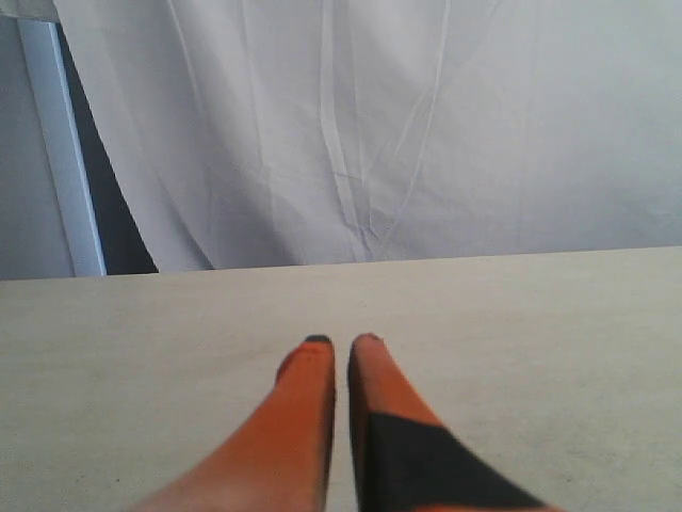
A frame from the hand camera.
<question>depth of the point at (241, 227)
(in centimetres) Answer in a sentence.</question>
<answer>The point at (241, 227) appears at a camera distance of 78.3 cm.</answer>
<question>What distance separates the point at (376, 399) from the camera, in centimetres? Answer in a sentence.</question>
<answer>The distance from the camera to the point at (376, 399) is 8.7 cm.</answer>
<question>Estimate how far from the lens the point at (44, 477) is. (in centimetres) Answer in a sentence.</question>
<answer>Seen from the camera, the point at (44, 477) lies at a depth of 36.4 cm.</answer>
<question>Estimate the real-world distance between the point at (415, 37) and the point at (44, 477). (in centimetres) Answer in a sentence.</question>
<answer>The vector from the point at (415, 37) to the point at (44, 477) has a length of 62.7 cm.</answer>
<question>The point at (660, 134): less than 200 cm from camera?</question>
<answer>yes</answer>
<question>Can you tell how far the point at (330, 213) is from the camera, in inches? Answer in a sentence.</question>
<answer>In camera coordinates, the point at (330, 213) has a depth of 30.8 in.</answer>
